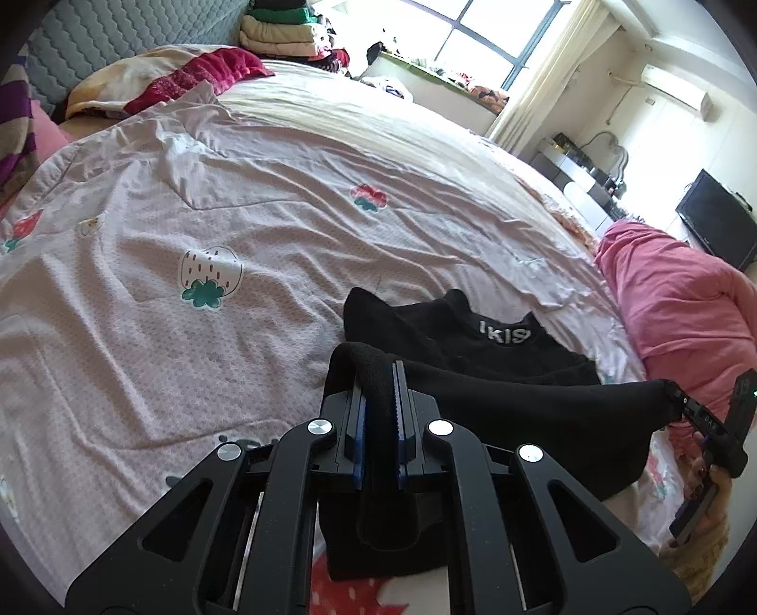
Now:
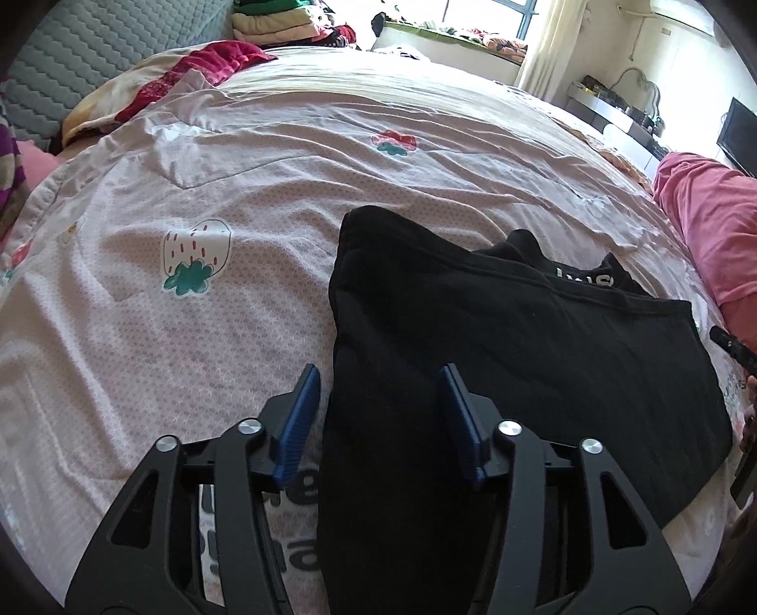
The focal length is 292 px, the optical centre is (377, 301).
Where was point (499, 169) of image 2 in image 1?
[450, 231]
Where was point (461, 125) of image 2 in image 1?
[426, 184]
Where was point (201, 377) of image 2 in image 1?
[218, 372]
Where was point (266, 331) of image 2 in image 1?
[267, 344]
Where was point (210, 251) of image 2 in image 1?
[224, 276]
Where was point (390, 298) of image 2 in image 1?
[357, 333]
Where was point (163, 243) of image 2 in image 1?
[182, 260]
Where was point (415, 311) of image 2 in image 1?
[373, 344]
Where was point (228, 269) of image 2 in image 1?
[238, 293]
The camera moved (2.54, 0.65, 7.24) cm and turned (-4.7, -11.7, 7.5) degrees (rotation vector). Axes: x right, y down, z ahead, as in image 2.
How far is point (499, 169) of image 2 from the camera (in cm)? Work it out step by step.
Match in image 1: (450, 231)
Lens distortion: too large to triangulate
Depth ~ 32.9 cm
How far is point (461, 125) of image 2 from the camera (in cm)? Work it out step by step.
Match in image 1: (426, 184)
Lens distortion: too large to triangulate
Depth ~ 38.2 cm
